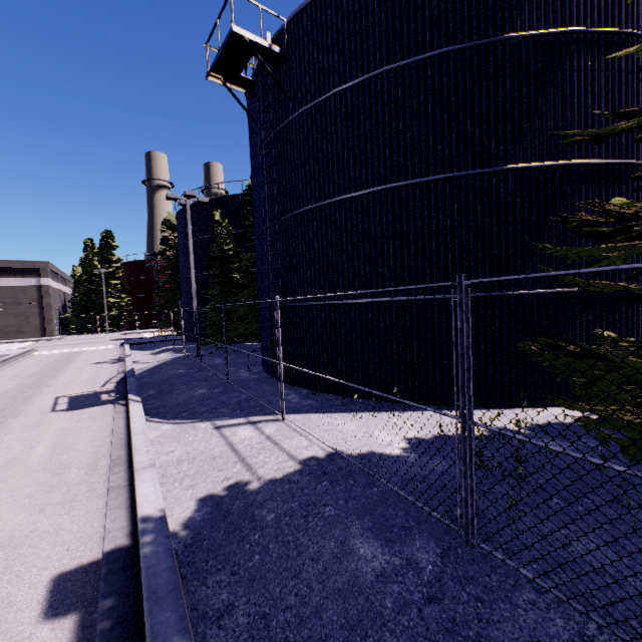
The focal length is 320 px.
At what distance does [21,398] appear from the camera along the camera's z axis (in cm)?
1227

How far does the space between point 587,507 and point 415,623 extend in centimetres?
309

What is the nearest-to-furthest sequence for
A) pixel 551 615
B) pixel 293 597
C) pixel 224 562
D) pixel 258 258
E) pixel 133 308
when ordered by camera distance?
pixel 551 615, pixel 293 597, pixel 224 562, pixel 258 258, pixel 133 308

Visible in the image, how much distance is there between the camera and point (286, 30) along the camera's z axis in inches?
418

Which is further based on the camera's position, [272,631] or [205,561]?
[205,561]

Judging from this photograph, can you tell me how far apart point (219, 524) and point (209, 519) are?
0.81 feet

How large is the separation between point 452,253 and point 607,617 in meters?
7.10

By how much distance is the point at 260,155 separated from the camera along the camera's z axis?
11664 mm

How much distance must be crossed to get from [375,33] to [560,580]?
11.8 meters

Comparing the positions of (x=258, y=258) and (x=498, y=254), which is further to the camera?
(x=258, y=258)

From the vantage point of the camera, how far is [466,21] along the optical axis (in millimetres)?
7973

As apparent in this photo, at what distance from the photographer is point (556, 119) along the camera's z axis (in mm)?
7828

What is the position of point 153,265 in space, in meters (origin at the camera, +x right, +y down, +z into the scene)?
(-28.86, -9.62, 55.47)

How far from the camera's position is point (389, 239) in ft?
29.3

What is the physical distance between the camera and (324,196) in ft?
32.8

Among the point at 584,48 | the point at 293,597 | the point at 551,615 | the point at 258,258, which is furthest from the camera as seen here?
the point at 258,258

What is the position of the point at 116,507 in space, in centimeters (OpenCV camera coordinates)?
(-314, 287, 495)

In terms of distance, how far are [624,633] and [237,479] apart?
17.0 feet

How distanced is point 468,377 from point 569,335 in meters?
6.37

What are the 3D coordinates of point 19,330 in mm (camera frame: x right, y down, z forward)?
(-41994, 1328, 44719)

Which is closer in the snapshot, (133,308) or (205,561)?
(205,561)

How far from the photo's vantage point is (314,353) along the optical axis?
10.7 meters

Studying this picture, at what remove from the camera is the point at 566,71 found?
7754 millimetres
